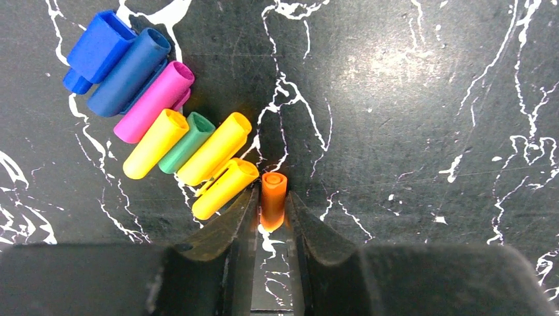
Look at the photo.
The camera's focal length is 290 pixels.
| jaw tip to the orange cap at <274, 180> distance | 18 mm |
